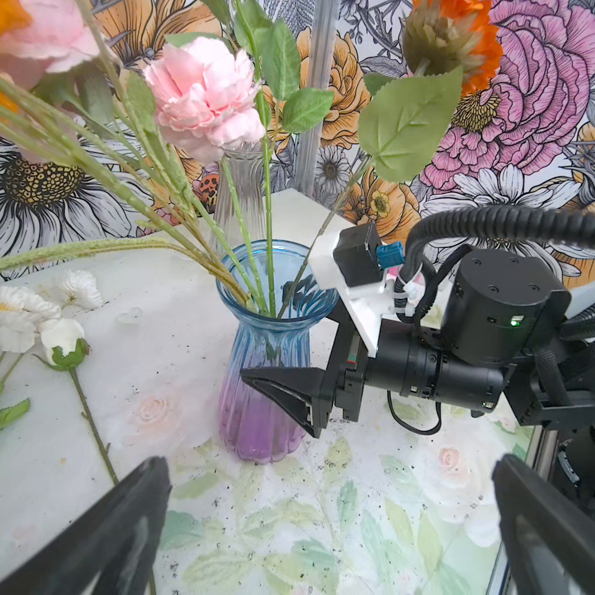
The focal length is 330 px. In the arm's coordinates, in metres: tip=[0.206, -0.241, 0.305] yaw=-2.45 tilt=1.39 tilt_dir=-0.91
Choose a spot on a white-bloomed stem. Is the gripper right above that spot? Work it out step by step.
White-bloomed stem: at (23, 316)
Going straight down, the gripper lands: below the image
Error right in the image ≈ -0.297 m
Error up in the image ≈ 0.226 m
Image right, in the arm's axes = (cos(yaw), sin(yaw)) = (cos(-2.45), sin(-2.45)) = (-0.770, -0.638)
Image up, in the arm's axes = (-sin(yaw), cos(yaw)) = (0.638, -0.770)
Move = error right · image right + error up · image up = -0.297 · (-0.770, -0.638) + 0.226 · (0.638, -0.770) = (0.373, 0.015) m
Target = tip + move = (0.206, -0.241) + (0.373, 0.015) = (0.579, -0.226) m
Length of the move = √(0.373² + 0.015²) = 0.373 m
Lined up (within 0.02 m)? 0.373 ≥ 0.02, so no
